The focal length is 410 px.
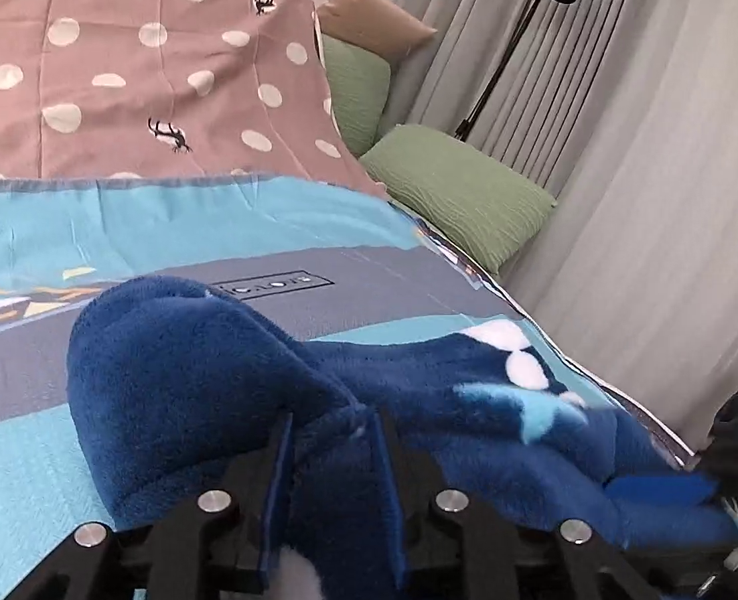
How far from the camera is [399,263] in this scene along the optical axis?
0.49m

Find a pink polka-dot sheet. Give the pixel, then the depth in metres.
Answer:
(69, 67), 0.519 metres

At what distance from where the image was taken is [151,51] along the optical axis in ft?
2.15

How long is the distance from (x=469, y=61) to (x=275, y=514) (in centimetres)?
146.3

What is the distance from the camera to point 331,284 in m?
0.34

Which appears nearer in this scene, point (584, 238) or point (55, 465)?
point (55, 465)

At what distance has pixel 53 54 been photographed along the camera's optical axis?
501 mm

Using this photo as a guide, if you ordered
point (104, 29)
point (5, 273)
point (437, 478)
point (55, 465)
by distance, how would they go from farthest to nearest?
point (104, 29) > point (5, 273) > point (55, 465) > point (437, 478)

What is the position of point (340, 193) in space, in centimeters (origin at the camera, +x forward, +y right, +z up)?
(66.6, -4.5, 17.6)

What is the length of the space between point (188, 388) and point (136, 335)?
0.02 metres

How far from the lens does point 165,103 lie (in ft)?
2.07

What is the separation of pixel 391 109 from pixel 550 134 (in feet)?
1.97

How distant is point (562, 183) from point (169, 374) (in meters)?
1.24

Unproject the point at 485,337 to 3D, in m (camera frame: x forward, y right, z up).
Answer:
(0.214, 0.062, -0.019)

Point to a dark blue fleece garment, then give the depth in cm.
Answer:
[203,376], 10.5 cm

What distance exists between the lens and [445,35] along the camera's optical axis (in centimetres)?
122.9

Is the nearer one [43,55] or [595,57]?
[43,55]

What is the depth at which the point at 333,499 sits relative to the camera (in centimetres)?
9.5

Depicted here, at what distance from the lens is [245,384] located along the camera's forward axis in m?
0.11
